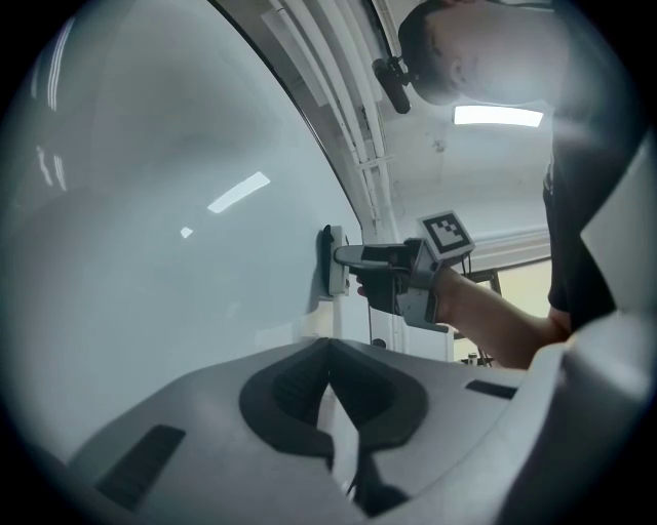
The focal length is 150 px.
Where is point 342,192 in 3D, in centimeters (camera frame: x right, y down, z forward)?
(4.2, -22.2, 46.3)

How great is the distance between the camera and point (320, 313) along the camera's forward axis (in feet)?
0.76

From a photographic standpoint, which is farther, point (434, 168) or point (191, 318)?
point (434, 168)

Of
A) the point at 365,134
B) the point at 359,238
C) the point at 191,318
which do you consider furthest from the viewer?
the point at 365,134

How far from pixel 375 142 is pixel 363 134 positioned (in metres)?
0.46

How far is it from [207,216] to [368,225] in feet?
8.38

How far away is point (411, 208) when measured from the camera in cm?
224.0

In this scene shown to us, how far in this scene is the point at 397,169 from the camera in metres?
2.08

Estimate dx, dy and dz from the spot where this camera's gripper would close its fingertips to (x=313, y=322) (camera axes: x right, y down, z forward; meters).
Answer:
(-0.029, 0.031, 0.098)

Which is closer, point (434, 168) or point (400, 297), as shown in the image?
point (400, 297)

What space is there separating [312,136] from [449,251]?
36.2cm

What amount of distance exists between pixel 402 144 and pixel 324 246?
2.32 metres

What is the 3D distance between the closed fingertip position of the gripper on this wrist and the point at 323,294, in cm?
14.0

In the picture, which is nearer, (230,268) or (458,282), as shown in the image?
(230,268)

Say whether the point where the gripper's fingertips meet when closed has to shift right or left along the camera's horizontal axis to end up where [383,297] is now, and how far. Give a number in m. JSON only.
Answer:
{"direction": "right", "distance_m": 0.079}

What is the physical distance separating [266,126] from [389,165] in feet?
7.92

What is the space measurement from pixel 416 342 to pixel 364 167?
2259 millimetres

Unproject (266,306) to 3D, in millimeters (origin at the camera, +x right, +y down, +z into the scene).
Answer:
(-59, 41, 137)

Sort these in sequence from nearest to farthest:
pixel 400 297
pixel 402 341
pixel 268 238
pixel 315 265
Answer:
1. pixel 268 238
2. pixel 400 297
3. pixel 315 265
4. pixel 402 341

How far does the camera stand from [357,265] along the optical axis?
0.680ft

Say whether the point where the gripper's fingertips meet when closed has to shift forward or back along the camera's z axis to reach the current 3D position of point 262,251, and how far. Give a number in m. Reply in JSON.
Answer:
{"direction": "forward", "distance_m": 0.032}

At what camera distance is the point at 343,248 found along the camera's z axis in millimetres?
220

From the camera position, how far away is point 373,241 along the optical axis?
2349 millimetres

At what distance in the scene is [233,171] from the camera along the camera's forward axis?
0.378ft

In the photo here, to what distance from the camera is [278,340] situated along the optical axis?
0.468ft

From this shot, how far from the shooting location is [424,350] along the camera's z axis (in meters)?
1.73

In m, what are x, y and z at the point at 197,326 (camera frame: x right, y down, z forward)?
(-0.084, 0.041, 0.077)
